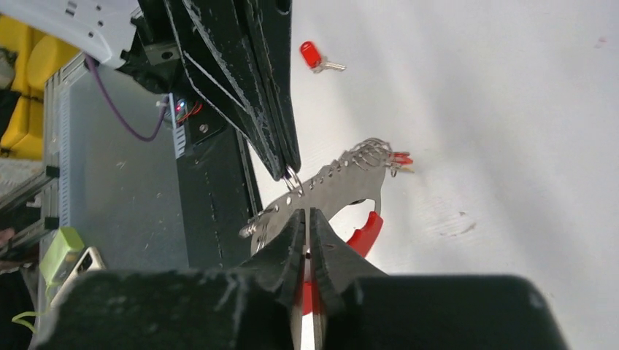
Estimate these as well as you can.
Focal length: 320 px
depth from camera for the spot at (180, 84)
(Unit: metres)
Depth: 0.509 metres.

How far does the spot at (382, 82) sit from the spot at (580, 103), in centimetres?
Roughly 19.9 centimetres in a straight line.

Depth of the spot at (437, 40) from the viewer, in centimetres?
The camera is 37.2 centimetres from the spot at (437, 40).

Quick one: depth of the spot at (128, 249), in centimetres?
Somewhere near 56.7 centimetres.

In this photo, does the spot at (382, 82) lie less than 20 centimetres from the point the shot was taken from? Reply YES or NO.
NO.

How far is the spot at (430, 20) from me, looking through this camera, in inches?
15.0 inches or so.

